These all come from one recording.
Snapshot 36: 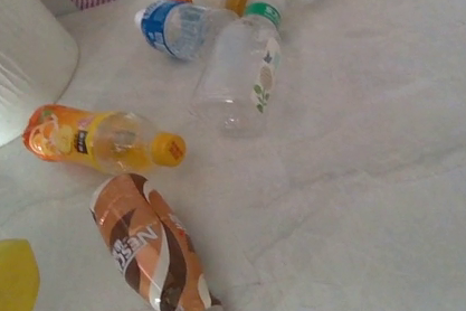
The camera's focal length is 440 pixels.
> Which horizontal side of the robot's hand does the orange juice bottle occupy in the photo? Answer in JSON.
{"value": "left"}
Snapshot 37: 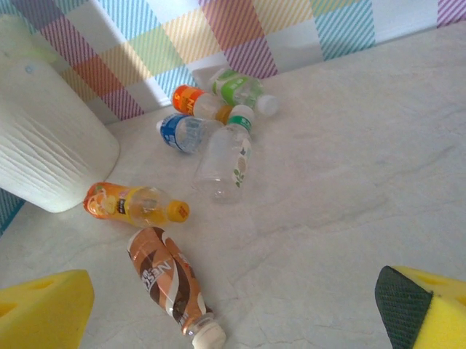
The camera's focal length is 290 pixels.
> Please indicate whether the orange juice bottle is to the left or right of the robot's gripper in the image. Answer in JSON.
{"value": "left"}
